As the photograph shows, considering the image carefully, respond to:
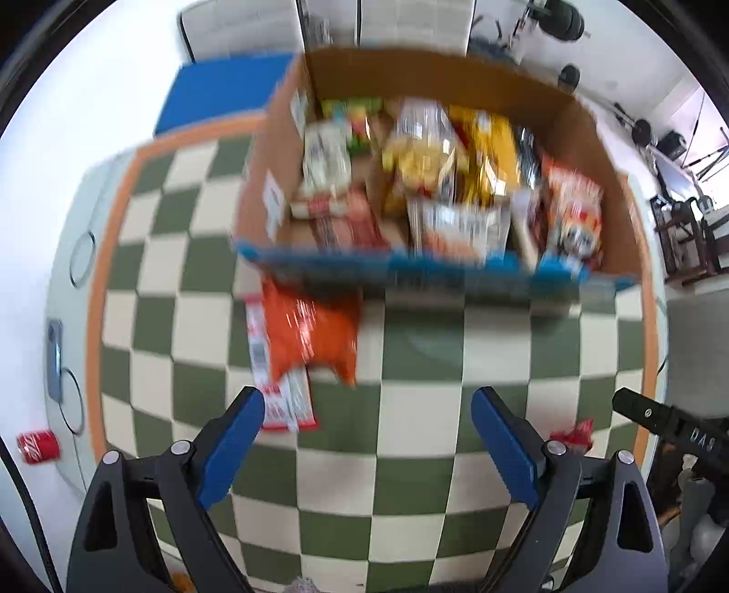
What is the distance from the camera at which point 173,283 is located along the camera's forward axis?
262mm

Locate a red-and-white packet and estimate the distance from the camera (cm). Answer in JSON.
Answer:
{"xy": [283, 402], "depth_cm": 24.0}

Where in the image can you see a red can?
(39, 447)

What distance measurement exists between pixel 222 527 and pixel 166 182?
441 millimetres

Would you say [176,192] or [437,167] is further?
[176,192]

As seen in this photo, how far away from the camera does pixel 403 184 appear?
0.221 meters

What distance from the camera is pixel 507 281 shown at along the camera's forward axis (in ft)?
0.617

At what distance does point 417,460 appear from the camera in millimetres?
232

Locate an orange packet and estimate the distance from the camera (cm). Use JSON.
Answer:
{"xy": [310, 333], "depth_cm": 22.3}

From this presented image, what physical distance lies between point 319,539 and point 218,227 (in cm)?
35.3

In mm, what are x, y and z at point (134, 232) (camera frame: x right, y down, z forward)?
(-313, -102, 275)

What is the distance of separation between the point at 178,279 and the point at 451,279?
279 millimetres

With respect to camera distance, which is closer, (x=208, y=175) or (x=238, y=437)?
(x=238, y=437)

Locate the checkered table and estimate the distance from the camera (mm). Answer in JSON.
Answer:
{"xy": [410, 365], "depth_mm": 246}

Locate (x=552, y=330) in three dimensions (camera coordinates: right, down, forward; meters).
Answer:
(0.197, 0.024, 0.248)

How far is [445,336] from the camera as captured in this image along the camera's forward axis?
0.819 ft

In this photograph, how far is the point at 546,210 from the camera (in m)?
0.206

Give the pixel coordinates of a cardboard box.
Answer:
(588, 137)

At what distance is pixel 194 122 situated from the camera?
0.523m

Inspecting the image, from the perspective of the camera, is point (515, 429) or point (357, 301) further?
point (357, 301)

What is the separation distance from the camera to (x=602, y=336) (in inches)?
9.62

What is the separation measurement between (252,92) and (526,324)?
0.809 m

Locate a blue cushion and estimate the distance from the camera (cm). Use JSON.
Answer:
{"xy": [219, 91], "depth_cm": 52.1}
